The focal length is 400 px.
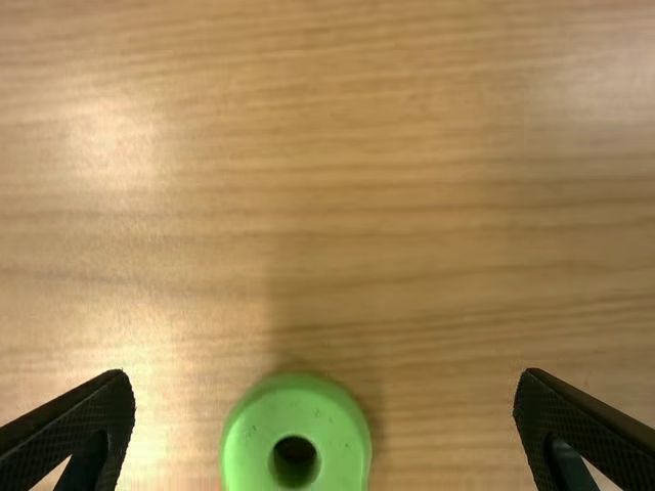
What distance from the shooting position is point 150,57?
0.540 ft

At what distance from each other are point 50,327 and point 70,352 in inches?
0.50

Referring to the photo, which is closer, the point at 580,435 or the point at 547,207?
the point at 580,435

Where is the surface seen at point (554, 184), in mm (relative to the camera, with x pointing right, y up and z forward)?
(94, 25, 160)

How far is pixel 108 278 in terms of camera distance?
15.7cm

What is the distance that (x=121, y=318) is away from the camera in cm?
15.6

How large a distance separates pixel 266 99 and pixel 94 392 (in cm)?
12.5

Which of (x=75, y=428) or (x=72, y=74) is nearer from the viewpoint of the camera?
(x=75, y=428)

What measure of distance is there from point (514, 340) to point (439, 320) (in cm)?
3.0

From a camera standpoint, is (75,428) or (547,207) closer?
(75,428)

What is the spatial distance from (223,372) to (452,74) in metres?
0.15

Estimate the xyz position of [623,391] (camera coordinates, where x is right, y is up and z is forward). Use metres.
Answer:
(0.118, -0.056, 0.153)

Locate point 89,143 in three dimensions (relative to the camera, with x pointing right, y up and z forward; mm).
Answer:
(-95, 43, 162)

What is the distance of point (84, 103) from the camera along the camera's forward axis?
163 millimetres

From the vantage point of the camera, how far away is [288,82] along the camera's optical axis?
0.16m

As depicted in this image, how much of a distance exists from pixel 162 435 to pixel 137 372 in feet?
0.09

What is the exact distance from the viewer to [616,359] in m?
0.15

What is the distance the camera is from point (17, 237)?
0.16 m

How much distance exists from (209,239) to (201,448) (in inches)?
3.19

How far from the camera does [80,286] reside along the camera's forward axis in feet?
0.52

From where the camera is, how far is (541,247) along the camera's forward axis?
15.8cm
